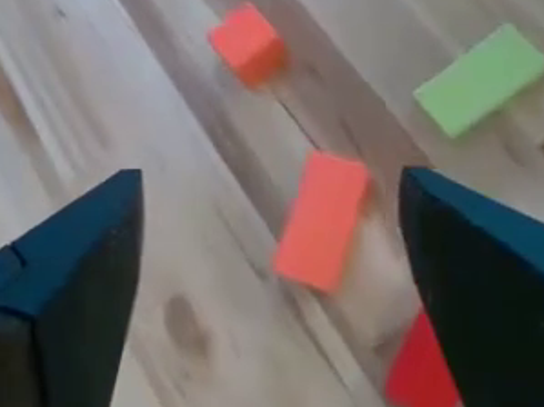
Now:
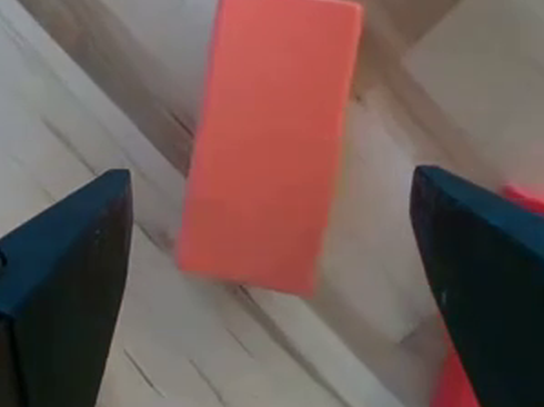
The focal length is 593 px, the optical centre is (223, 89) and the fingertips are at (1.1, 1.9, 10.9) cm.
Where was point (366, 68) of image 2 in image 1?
[372, 202]
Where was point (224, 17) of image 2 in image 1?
[309, 165]
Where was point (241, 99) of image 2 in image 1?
[312, 198]
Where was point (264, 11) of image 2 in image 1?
[327, 165]
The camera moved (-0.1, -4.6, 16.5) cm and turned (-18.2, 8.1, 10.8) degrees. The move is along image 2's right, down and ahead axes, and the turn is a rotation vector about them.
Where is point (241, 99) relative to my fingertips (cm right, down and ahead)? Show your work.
Match in image 1: (312, 198)
Lens distortion: small
Corrected for the turn = (312, 198) rotated by (18.2, -8.1, -10.8) degrees = (228, -2)
Parallax in y = -2 − 99 = -101 px
Pixels from centre = -2 − 89 = -91 px
Depth = (focal length × move down − pixels from centre × move ahead) ÷ parallax = (593 × (-4.6) − (-91) × 16.5) ÷ (-101) = (-2727.8 − (-1501.5)) ÷ (-101) = -1226.3 ÷ (-101) = 12.1 cm
Right of the camera = (x − centre x) × depth ÷ focal length = (241 − 223) × 12.1 ÷ 593 = 0.4 cm
Down from the camera = (y − centre y) × depth ÷ focal length = (99 − 89) × 12.1 ÷ 593 = 0.2 cm
From the fingertips = (right, down, depth) − fingertips = (0.4, 0.2, 12.1) − (1.1, 1.9, 10.9) = (-0.7, -1.7, 1.2) cm
Between the fingers? no
